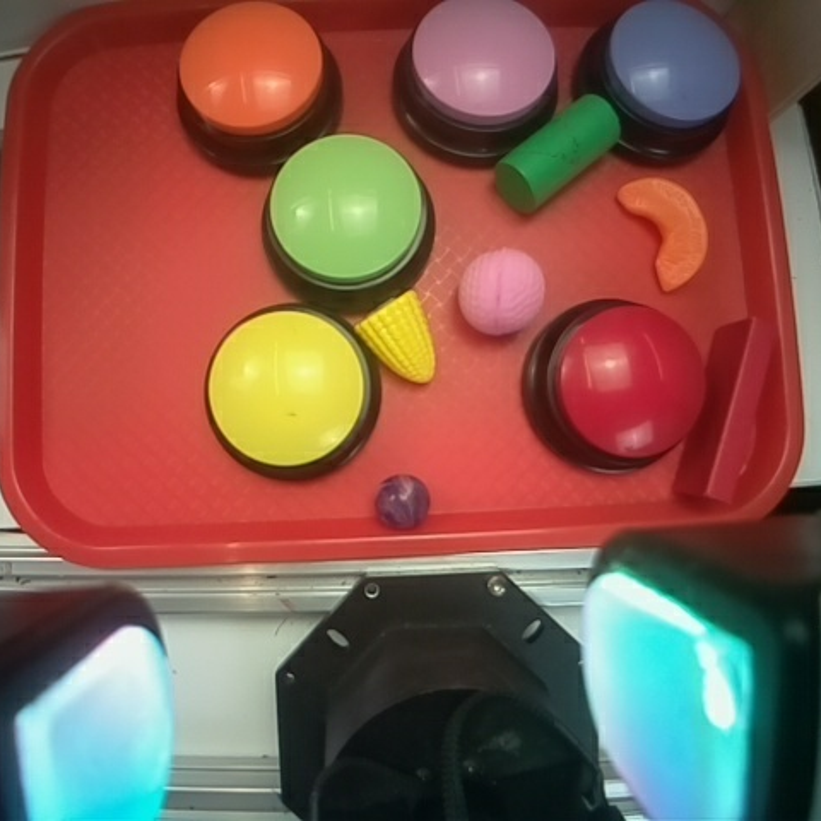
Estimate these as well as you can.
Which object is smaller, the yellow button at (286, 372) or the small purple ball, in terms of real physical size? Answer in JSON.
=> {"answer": "small purple ball"}
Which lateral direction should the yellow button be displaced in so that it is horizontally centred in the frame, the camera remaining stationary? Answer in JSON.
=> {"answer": "right"}
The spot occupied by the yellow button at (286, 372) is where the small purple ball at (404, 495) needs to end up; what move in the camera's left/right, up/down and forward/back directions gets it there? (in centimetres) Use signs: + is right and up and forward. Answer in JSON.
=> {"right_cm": -5.3, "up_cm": 5.7, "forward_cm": -1.3}
